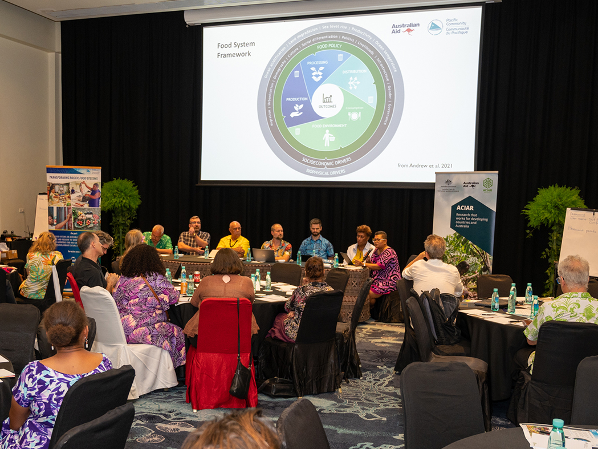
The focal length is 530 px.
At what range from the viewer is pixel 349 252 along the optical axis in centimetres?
829

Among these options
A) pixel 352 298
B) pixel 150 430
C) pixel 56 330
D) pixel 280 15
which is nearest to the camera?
pixel 56 330

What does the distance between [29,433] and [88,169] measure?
7493mm

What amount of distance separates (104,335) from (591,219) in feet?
19.3

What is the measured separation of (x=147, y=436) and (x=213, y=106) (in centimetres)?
694

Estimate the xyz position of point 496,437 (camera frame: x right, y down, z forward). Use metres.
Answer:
(0.76, 0.82, 2.09)

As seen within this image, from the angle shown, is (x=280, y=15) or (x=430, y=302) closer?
(x=430, y=302)

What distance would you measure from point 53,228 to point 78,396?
783cm

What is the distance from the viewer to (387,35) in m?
8.59

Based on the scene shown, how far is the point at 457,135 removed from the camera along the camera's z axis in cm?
830

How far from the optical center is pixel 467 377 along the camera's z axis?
2.44m

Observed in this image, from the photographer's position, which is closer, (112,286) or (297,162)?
(112,286)

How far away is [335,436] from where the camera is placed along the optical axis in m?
3.80

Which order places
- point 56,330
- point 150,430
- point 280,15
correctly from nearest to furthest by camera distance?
point 56,330
point 150,430
point 280,15

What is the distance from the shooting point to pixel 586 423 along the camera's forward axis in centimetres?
250

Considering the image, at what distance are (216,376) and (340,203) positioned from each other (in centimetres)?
542

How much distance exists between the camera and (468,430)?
2375 mm

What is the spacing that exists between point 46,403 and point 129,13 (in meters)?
9.45

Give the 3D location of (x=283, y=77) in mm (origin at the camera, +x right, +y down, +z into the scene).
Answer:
(-265, -2509, 9070)

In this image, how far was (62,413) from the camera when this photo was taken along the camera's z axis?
2.00 m

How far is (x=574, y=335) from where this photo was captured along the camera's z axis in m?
3.29

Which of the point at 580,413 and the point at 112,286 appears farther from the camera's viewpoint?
the point at 112,286

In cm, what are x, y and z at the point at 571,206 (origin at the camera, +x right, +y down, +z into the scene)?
(372, -24, 741)
